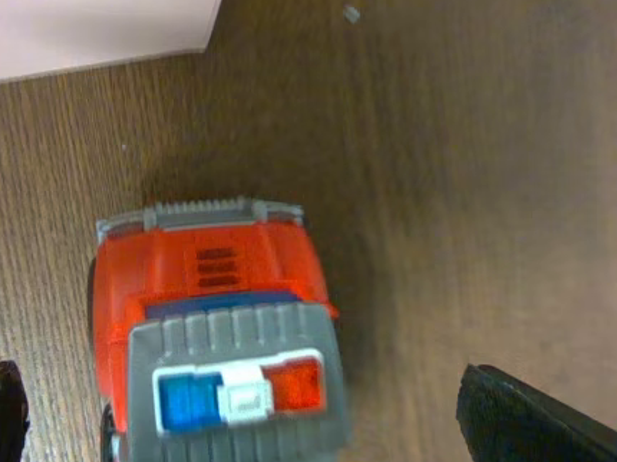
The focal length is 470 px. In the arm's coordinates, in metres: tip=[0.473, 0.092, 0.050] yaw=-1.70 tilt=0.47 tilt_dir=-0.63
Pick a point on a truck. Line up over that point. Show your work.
Truck: at (217, 357)
Where the gripper would land: (246, 388)
Offset right in the image ≈ -0.007 m
Offset up in the image ≈ 0.009 m
Image right, in the arm's axes = (cos(yaw), sin(yaw)) = (cos(-1.70), sin(-1.70)) = (-0.129, -0.992)
Image up, in the arm's axes = (-sin(yaw), cos(yaw)) = (0.992, -0.129)
Move = offset right × image right + offset up × image up = -0.007 × (-0.129, -0.992) + 0.009 × (0.992, -0.129) = (0.010, 0.006) m
Goal = tip + move = (0.473, 0.092) + (0.010, 0.006) = (0.483, 0.098) m
Length of the move = √(0.010² + 0.006²) = 0.012 m
Lined up before the move (within 0.02 m)? 0.012 < 0.02, so yes
